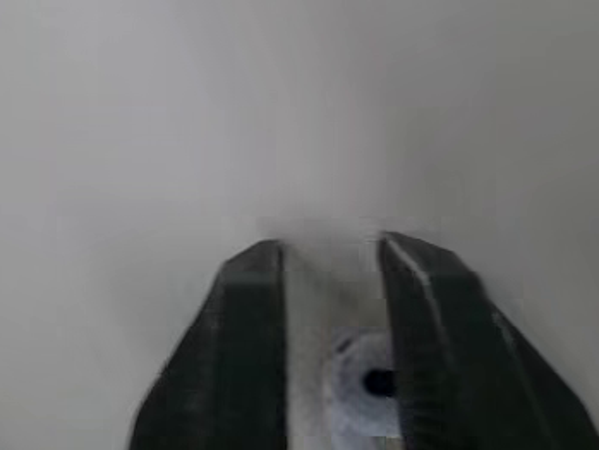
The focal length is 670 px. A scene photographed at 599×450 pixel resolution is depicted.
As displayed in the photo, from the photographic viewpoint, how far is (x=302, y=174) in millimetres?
99

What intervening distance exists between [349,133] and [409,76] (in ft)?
0.04

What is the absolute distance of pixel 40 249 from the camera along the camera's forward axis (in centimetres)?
10.6

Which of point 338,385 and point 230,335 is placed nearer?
point 230,335

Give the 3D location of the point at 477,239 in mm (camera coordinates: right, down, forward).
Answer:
(26, 2, 98)

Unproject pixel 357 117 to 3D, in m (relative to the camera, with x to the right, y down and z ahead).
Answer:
(0.008, -0.015, 0.096)

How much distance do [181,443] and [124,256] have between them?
4.6cm

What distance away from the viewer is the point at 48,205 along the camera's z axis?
4.09 inches

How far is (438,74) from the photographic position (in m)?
0.09

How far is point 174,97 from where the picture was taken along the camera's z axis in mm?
98

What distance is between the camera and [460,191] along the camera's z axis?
9.7cm

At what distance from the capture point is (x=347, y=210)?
0.327ft

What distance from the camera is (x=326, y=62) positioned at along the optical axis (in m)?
0.10

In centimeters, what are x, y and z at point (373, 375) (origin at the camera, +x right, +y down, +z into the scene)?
(1.1, 2.2, 9.9)

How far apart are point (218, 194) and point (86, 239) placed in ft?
0.07

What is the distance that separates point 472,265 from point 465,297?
2.4 cm

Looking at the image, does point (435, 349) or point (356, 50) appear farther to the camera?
point (356, 50)

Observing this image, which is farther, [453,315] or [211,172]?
[211,172]

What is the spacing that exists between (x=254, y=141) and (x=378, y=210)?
2.1 centimetres

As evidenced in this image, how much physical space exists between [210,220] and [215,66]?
23 mm

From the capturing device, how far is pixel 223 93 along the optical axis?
0.320 feet
